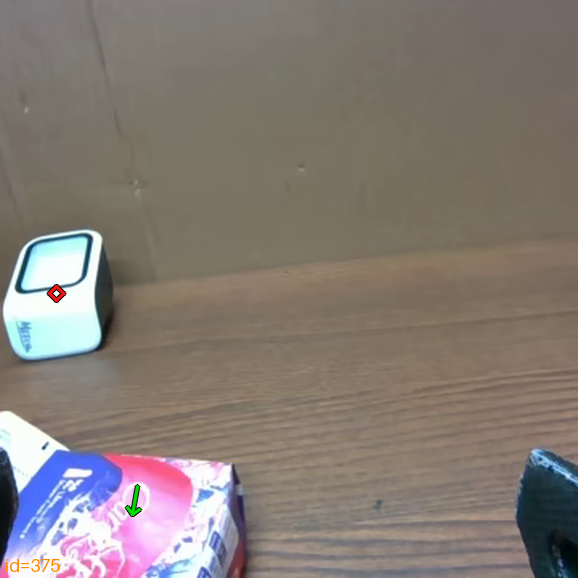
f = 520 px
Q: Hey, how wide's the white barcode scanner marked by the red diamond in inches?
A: 4
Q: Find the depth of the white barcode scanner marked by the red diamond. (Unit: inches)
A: 20
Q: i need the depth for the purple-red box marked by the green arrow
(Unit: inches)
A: 10
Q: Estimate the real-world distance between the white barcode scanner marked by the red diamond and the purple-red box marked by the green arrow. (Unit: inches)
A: 12
